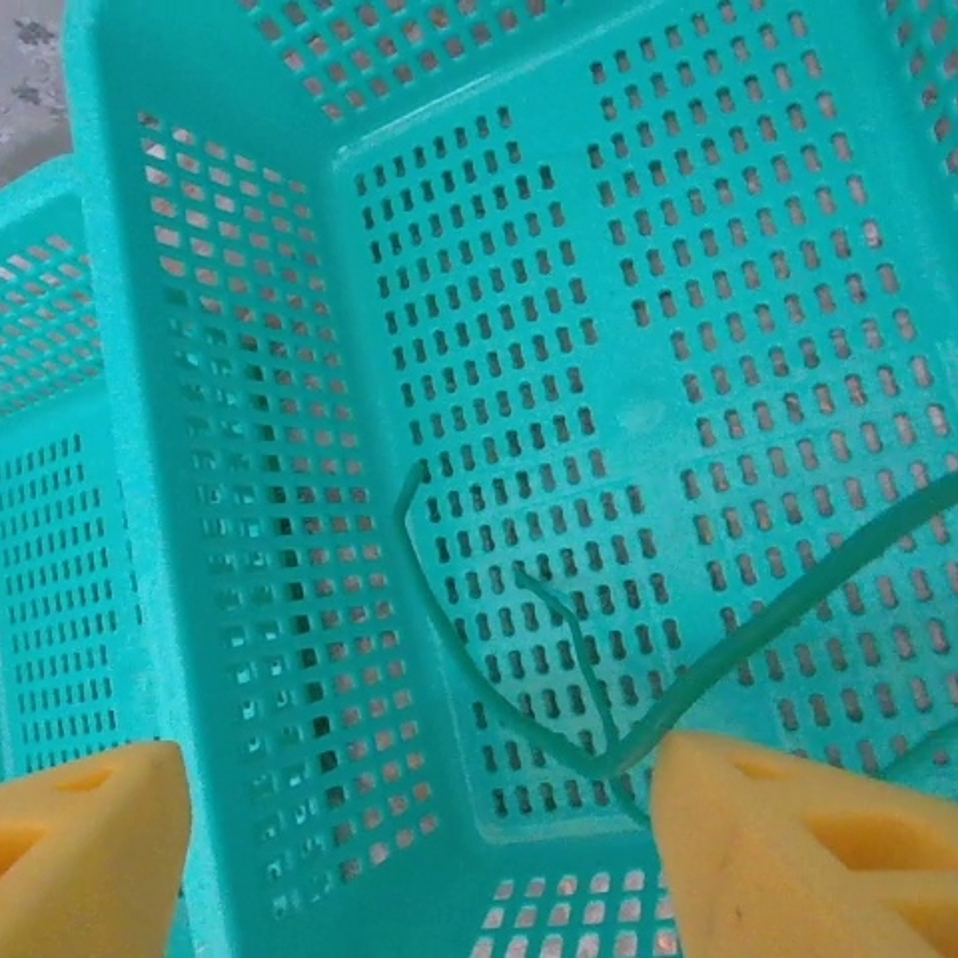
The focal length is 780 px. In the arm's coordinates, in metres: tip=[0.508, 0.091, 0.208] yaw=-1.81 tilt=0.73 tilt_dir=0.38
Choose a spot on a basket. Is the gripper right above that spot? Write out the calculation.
Basket: pixel (681, 274)
Going straight down, the gripper lands at: (676, 652)
Error right in the image ≈ 0.010 m
Error up in the image ≈ 0.124 m
Image right, in the arm's axes = (cos(yaw), sin(yaw)) = (cos(-1.81), sin(-1.81)) = (-0.237, -0.972)
Image up, in the arm's axes = (-sin(yaw), cos(yaw)) = (0.972, -0.237)
Move = error right × image right + error up × image up = 0.010 × (-0.237, -0.972) + 0.124 × (0.972, -0.237) = (0.118, -0.039) m
Goal = tip + move = (0.508, 0.091) + (0.118, -0.039) = (0.626, 0.052) m
Distance to move = √(0.118² + (-0.039)²) = 0.124 m
Lined up (within 0.02 m)? 0.124 ≥ 0.02, so no
